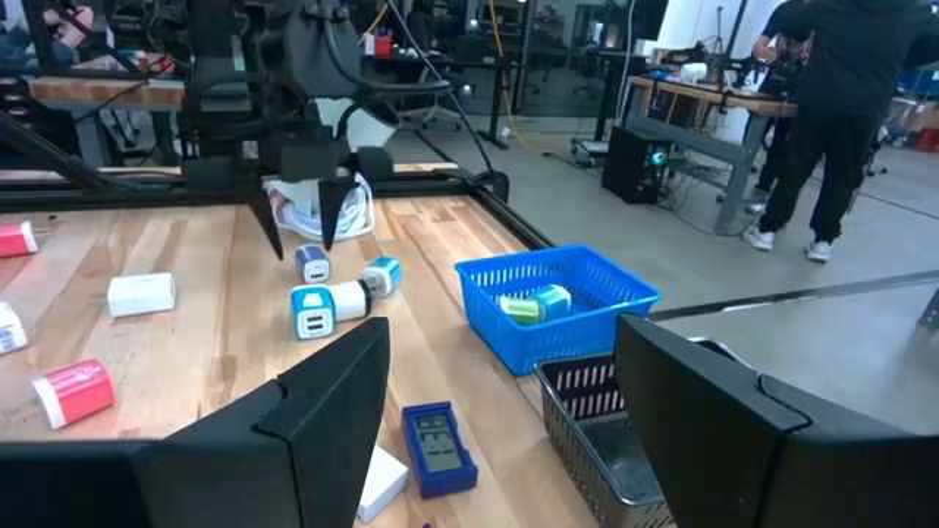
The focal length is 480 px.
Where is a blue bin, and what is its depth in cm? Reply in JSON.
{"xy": [608, 292], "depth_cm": 46.3}
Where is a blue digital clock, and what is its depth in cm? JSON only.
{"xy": [445, 468], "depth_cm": 29.3}
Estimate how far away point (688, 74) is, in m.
3.14
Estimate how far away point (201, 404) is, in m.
0.34
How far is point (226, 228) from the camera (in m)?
0.60
